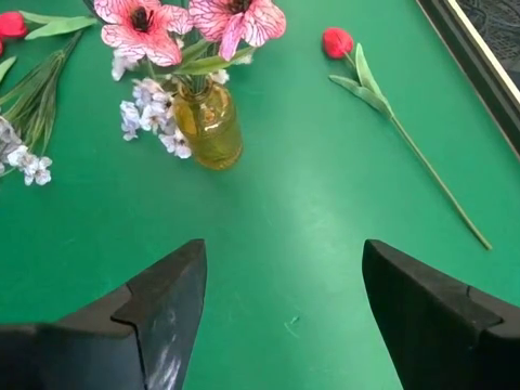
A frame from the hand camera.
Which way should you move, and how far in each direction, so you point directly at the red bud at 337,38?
97 millimeters to the right, 92 millimeters up
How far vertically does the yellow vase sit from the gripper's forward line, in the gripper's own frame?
18 millimeters up
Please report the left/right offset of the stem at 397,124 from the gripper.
165 millimeters to the right
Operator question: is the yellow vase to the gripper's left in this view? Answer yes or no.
yes
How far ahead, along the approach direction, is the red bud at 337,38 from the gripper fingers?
approximately 401 millimeters
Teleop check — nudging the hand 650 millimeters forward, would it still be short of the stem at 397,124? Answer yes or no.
no
